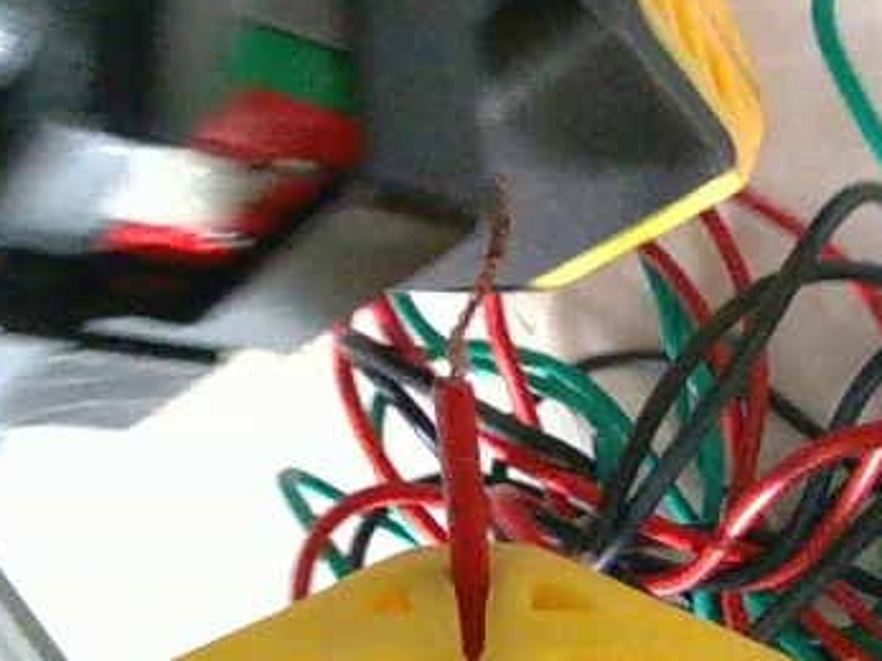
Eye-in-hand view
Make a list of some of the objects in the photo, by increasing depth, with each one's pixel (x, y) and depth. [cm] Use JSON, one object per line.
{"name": "green wire", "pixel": [677, 326], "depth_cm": 17.9}
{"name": "green wire", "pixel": [560, 382], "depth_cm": 18.2}

